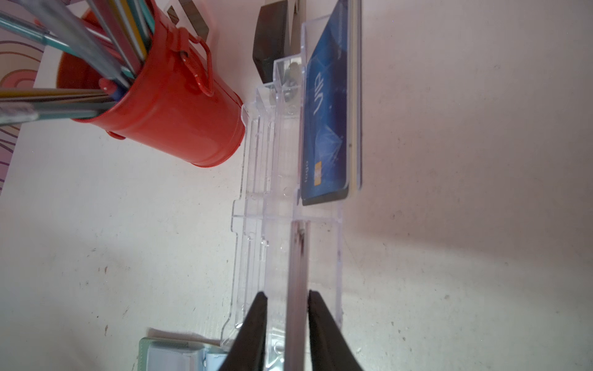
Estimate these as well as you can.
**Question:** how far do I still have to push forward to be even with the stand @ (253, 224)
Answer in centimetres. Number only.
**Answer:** 10.8

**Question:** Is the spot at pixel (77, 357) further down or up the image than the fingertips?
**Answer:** down

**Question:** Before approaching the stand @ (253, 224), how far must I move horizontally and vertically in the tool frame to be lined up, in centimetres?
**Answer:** left: 2.9, down: 3.9

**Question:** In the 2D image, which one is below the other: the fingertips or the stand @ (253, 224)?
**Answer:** the fingertips

